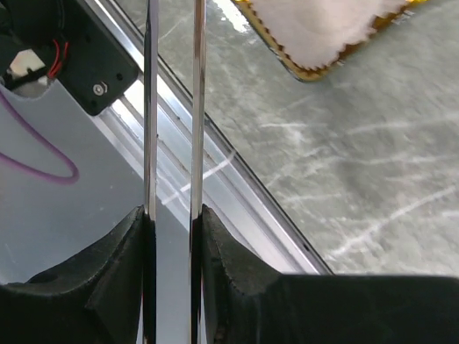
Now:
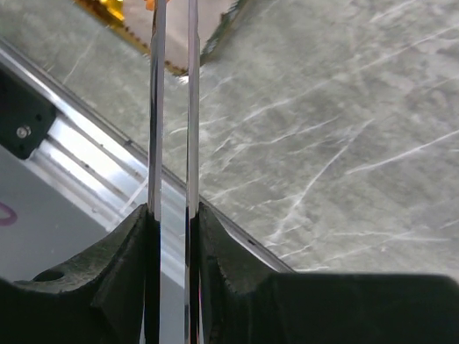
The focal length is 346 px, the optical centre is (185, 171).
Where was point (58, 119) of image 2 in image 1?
[138, 82]
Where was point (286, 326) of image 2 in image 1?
on the gripper
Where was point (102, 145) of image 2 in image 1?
[179, 118]
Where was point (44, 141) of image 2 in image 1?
[117, 101]
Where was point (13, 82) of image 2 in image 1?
[99, 32]
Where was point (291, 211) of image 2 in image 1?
[364, 234]
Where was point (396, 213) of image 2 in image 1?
out of view
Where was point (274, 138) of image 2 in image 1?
[374, 159]
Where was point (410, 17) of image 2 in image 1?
out of view
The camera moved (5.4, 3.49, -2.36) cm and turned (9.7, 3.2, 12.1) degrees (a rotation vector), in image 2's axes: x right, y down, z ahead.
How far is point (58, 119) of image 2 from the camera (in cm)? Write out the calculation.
Same point in image 1: (138, 82)
Lens distortion: small
Corrected for the turn = (138, 82) rotated by (-9.7, -3.2, -12.1) degrees = (108, 155)
Disparity in x = 108 - 58 = 50 px
Pixels from centre = 108 - 185 = -77 px
Depth = (focal length × move right - pixels from centre × move ahead) / disparity = (346 × 5.4 - (-77) × (-2.36)) / 50 = (1868.4 - 181.72) / 50 = 1686.68 / 50 = 33.7 cm
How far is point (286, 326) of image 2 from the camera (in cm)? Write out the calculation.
Same point in image 1: it moves with the camera, so can't triangulate
Depth ≈ 3.0 cm
